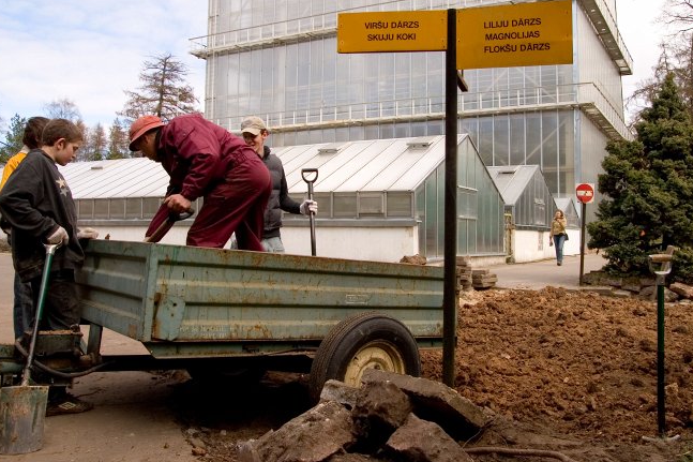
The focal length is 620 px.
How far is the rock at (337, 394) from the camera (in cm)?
317.4
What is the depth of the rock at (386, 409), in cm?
293.4
